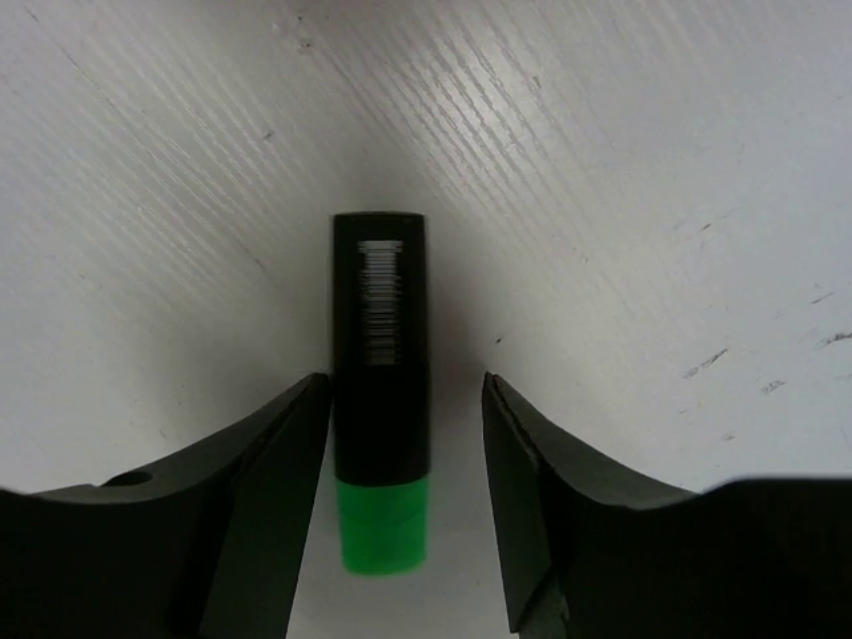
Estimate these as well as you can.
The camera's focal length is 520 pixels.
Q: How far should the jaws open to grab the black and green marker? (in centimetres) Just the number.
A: 2.6
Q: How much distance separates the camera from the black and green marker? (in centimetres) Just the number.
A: 13.7
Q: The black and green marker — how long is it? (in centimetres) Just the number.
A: 10.4
